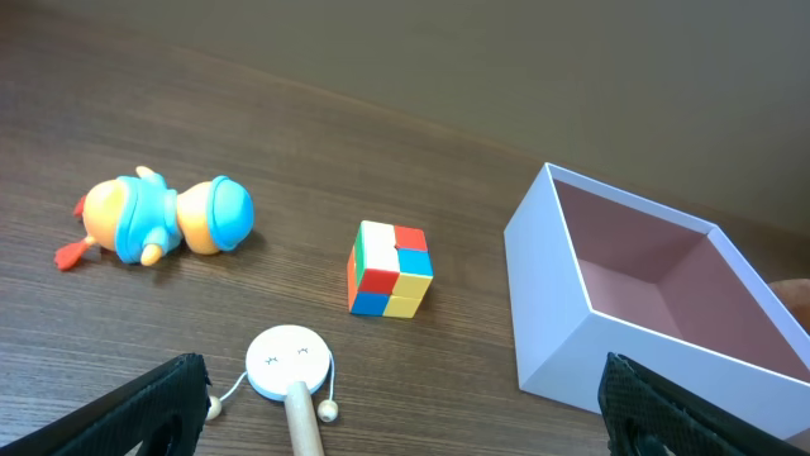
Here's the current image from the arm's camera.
Should the gripper translate right or left in the image frame to increase separation from the plush toy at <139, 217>? Answer: Right.
The plush toy stays put; if you carried the colour cube at <389, 271> there, would you move it right or left across the image? Answer: Left.
